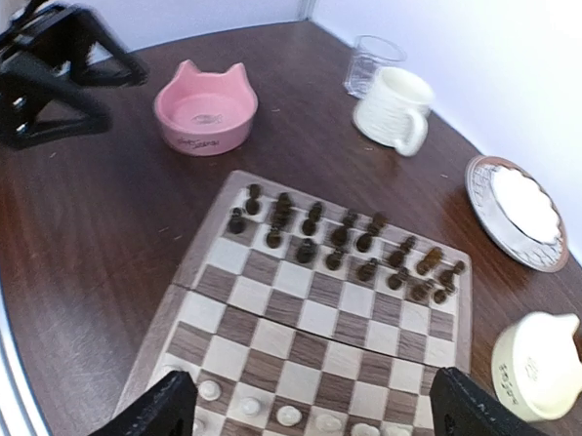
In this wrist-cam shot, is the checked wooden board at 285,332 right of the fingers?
No
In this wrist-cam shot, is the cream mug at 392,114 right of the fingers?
Yes
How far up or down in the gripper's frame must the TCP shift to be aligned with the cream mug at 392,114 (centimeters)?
4.0cm up
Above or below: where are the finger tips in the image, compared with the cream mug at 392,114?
Below
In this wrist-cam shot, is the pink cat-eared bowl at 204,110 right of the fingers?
No
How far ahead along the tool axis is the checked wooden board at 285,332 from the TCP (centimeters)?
13.9cm
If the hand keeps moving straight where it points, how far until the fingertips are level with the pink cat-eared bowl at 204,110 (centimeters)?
37.4cm
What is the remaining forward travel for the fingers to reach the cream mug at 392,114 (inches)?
15.2in
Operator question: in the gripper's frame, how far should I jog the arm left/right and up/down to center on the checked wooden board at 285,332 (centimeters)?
2.1cm left, 10.7cm down
